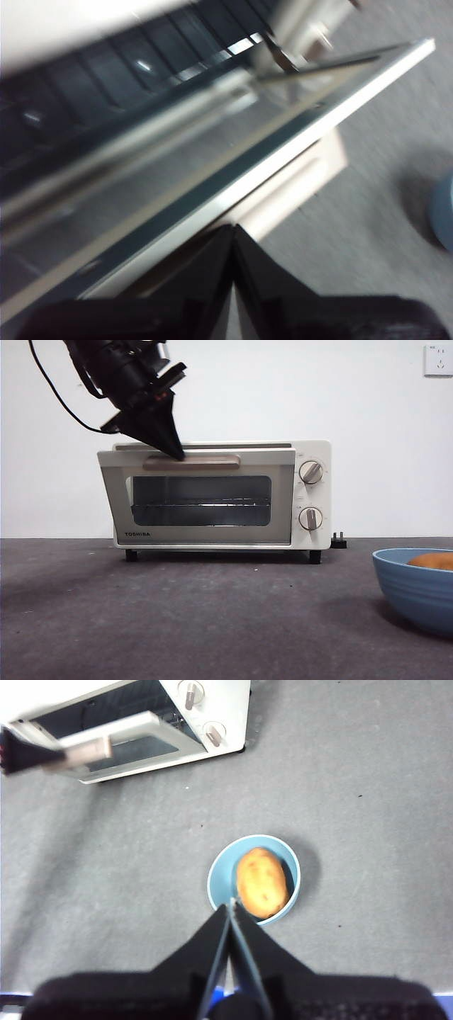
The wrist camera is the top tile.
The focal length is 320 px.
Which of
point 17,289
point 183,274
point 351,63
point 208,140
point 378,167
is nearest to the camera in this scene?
point 183,274

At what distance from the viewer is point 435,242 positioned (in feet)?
1.138

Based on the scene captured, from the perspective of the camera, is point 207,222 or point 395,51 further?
point 395,51

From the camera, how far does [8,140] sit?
0.208m

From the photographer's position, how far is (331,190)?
33.5 centimetres

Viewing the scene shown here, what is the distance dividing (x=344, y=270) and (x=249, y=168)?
0.239m

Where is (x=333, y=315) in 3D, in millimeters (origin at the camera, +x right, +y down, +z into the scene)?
(17, 24, 53)

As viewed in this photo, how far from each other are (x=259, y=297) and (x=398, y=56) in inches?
5.37

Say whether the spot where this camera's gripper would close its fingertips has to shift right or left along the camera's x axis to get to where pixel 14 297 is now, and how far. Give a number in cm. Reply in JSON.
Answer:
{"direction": "left", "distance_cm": 7.4}

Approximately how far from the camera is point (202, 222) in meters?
0.114

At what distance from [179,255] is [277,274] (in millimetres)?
49

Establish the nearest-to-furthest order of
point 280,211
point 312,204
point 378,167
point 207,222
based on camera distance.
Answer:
1. point 207,222
2. point 280,211
3. point 312,204
4. point 378,167

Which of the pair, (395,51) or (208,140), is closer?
(395,51)

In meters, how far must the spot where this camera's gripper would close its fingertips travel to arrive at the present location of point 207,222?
0.017

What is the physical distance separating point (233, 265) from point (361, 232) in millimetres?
255

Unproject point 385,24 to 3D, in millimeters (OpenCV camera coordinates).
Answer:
(201, -191, 422)

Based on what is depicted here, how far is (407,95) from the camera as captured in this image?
0.396 meters

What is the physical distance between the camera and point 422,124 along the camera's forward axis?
389 millimetres

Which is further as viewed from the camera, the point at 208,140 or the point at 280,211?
the point at 208,140

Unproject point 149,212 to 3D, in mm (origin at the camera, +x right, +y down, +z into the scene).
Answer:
(-33, 17, 128)

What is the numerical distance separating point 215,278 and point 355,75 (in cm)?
12.8

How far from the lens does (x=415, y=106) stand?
394 millimetres

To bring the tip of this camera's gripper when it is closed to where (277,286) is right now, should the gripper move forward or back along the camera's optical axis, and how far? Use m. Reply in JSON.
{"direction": "back", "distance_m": 0.040}

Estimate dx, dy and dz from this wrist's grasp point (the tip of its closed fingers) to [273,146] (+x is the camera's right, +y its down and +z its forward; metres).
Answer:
(0.016, -0.039, 0.008)

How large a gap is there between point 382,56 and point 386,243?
227 millimetres

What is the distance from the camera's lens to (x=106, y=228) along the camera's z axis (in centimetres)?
26.0

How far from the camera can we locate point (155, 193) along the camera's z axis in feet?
0.913
